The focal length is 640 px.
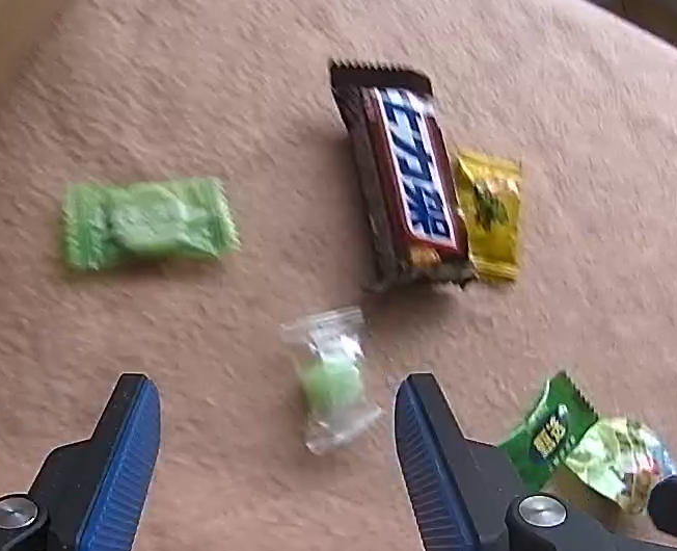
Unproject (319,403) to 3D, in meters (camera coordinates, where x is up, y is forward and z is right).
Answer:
(-0.038, 0.186, -0.005)

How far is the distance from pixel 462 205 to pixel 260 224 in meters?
0.071

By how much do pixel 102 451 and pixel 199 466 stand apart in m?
0.082

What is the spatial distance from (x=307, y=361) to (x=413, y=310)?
42 millimetres

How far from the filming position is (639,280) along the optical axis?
26.7cm

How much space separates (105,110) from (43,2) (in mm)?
41

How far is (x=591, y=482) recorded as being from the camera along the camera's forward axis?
0.202 m

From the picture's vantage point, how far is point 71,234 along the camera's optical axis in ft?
0.544

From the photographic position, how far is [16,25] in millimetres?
139

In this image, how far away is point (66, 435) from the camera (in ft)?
0.503

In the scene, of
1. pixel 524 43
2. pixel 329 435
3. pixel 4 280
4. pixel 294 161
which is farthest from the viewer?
pixel 524 43

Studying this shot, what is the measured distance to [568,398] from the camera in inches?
8.74

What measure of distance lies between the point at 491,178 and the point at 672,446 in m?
0.144

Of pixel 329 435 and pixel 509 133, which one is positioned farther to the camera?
pixel 509 133

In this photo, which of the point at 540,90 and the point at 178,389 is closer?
the point at 178,389

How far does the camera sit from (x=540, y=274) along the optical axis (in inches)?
9.43

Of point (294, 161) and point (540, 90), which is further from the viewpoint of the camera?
point (540, 90)

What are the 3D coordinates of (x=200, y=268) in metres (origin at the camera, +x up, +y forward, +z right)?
(0.002, 0.183, -0.040)

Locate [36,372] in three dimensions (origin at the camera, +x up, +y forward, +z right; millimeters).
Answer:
(-27, 155, -79)

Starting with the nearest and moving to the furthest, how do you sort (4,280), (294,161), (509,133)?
1. (4,280)
2. (294,161)
3. (509,133)

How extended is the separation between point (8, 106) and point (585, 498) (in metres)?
0.235

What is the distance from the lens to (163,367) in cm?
17.1

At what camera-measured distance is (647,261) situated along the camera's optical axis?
275mm
